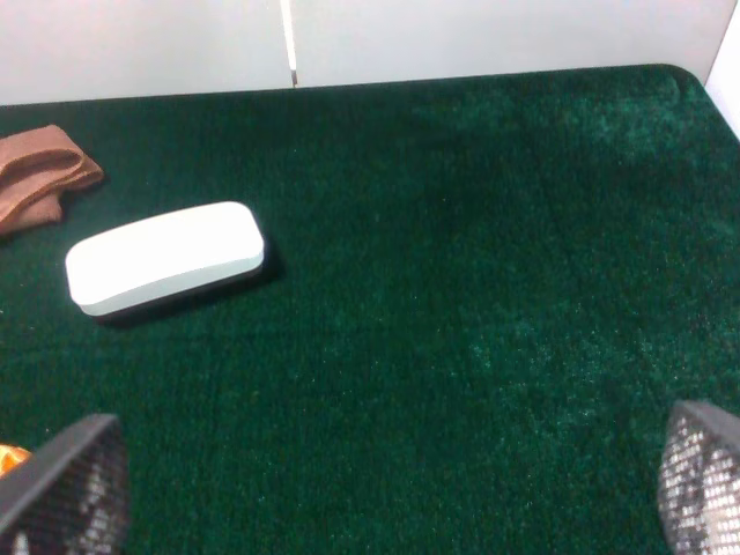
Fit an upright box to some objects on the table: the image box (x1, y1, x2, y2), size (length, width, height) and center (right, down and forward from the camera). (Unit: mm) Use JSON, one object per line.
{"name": "white case", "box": [66, 201, 264, 317], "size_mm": [128, 60, 29], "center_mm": [-141, -11, 498]}

